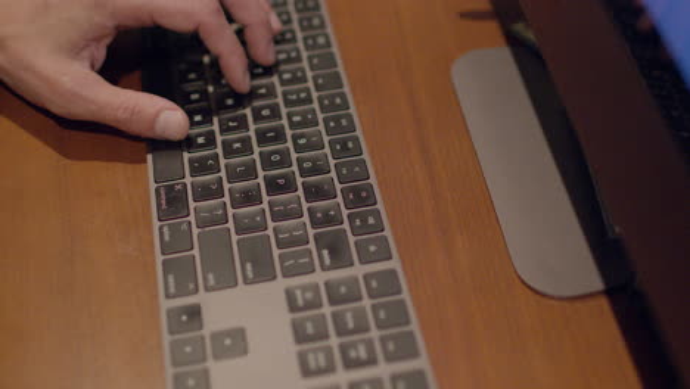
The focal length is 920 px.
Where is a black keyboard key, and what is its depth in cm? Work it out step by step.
Position in the image: (217, 260)
Endpoints: (213, 230), (220, 289)
Size in the image = sqrt((220 - 213)^2 + (289 - 230)^2) = 59 px
Real size: about 3.4 cm
Distance from the camera = focal length * real size / size in the image = 920 * 3.4 / 59 = 53.0 cm
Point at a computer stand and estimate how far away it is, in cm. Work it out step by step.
Position in the image: (535, 174)
Endpoints: (482, 50), (589, 292)
Size in the image = sqrt((589 - 482)^2 + (292 - 50)^2) = 265 px
Real size: about 16.1 cm
Distance from the camera = focal length * real size / size in the image = 920 * 16.1 / 265 = 55.9 cm
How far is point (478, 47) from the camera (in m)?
0.625
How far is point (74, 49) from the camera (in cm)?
58.5
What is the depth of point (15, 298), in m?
0.528
